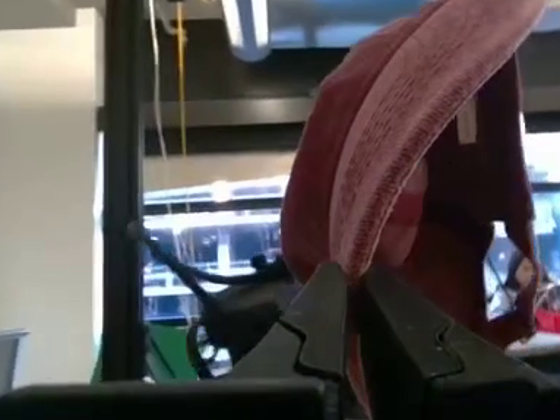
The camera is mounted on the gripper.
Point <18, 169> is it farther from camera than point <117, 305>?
Yes.
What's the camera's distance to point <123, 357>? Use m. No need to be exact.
0.5
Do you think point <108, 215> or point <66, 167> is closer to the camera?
point <108, 215>
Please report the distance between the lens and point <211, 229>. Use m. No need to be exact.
3.6
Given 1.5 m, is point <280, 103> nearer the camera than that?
No.
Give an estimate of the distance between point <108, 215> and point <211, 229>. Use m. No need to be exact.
3.1
